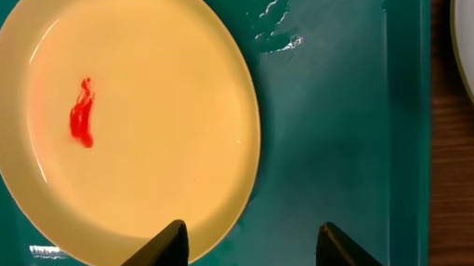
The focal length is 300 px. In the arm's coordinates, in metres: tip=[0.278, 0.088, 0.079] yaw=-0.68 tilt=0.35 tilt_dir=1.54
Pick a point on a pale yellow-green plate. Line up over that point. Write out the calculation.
Pale yellow-green plate: at (110, 25)
Where the gripper would land: (282, 165)
Error right in the image ~ -0.111 m
Error up in the image ~ 0.084 m
Image right, in the arm's axes = (cos(yaw), sin(yaw)) = (cos(-0.68), sin(-0.68)) = (0.778, -0.629)
Image up, in the arm's axes = (-sin(yaw), cos(yaw)) = (0.629, 0.778)
Move = error right * image right + error up * image up = -0.111 * (0.778, -0.629) + 0.084 * (0.629, 0.778) = (-0.034, 0.135) m
Goal = tip + move = (0.278, 0.088) + (-0.034, 0.135) = (0.244, 0.223) m
Length of the move = sqrt((-0.034)**2 + 0.135**2) = 0.139 m
Lined up before moving (within 0.02 m)? 0.139 >= 0.02, so no
